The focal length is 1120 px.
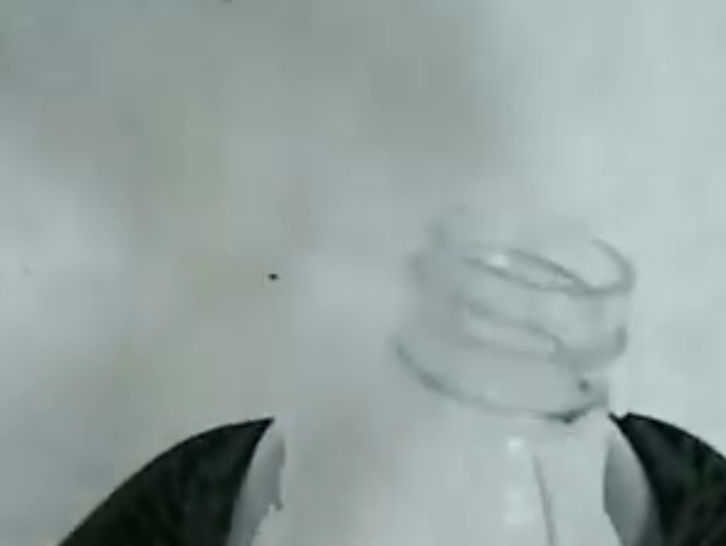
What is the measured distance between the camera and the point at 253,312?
160mm

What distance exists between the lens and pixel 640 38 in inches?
5.72

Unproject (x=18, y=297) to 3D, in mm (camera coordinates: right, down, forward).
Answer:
(-48, 4, 160)

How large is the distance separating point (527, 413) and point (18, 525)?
8.0 cm

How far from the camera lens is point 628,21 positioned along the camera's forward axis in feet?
0.47

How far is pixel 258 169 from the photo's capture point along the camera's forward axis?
0.499 feet

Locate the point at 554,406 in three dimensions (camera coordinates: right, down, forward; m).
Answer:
(0.028, 0.019, 0.160)

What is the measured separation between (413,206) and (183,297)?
3.5 cm

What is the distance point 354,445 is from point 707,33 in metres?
0.07

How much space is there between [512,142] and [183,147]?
4.4 cm

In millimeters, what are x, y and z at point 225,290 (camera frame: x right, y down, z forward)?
(-19, 2, 159)

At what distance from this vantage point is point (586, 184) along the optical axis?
15.3cm

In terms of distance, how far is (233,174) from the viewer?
15.3 centimetres

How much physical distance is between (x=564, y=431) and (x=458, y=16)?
60 mm

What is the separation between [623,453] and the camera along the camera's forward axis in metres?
0.13

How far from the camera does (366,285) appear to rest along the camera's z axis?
0.16 meters

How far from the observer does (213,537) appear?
11.2 centimetres
